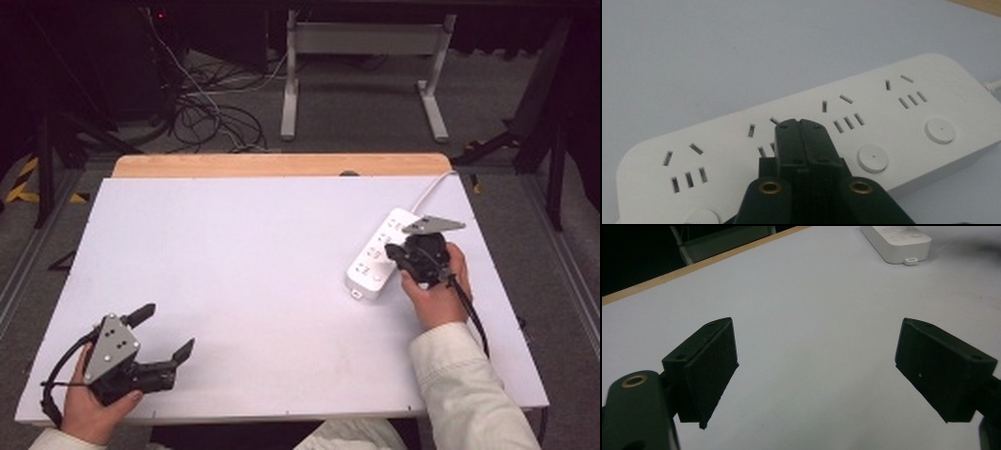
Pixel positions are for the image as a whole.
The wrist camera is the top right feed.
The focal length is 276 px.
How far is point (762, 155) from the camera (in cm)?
13.2
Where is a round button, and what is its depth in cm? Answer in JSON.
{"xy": [872, 159], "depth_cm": 13.1}
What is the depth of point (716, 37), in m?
0.221
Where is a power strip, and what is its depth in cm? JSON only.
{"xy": [708, 163], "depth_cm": 12.8}
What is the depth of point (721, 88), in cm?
19.3
